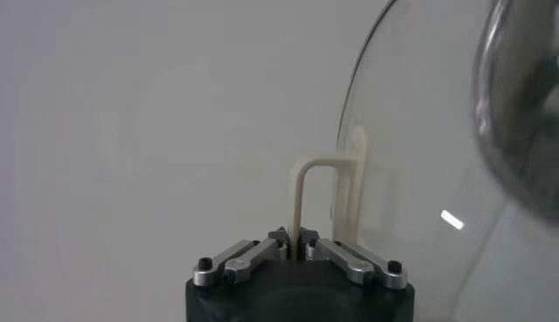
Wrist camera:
Query: If I'm looking through this camera, how far away is the spot at pixel x=47, y=300? No need to be exact. Write numbers in words.
Result: forty-six centimetres
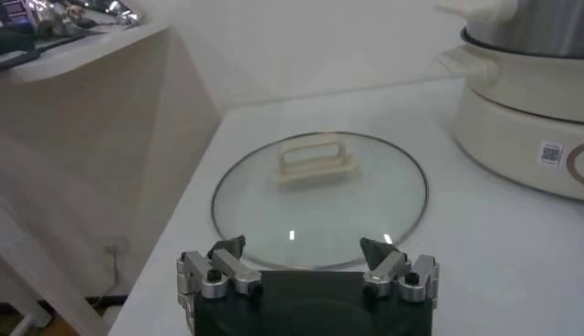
Query: If I'm looking through this camera, how far away is the spot at pixel x=499, y=141? No need to be exact. Write numbers in words.
Result: thirty-four centimetres
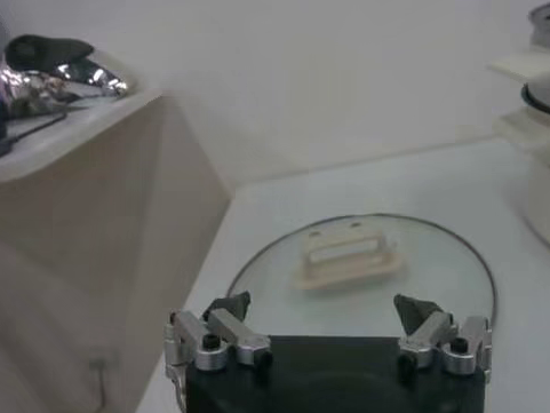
Query: If I'm looking through this camera, how far away is the spot at pixel x=245, y=355? No need to be exact. Write numbers in words.
Result: fifteen centimetres
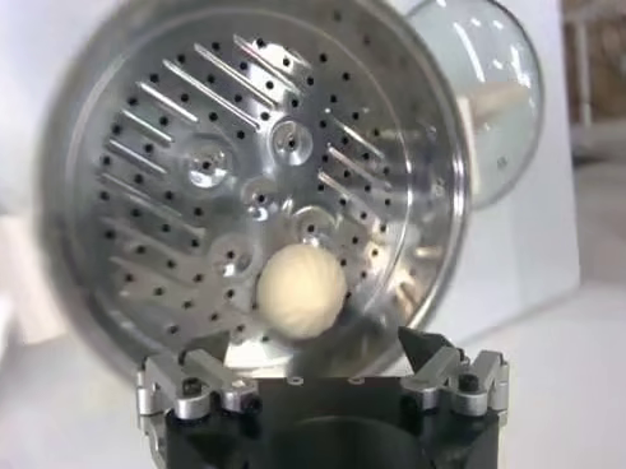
Query: If I'm looking through this camera, how far away is the spot at pixel x=509, y=102? No need to be exact. Write numbers in words.
Result: fifty-two centimetres
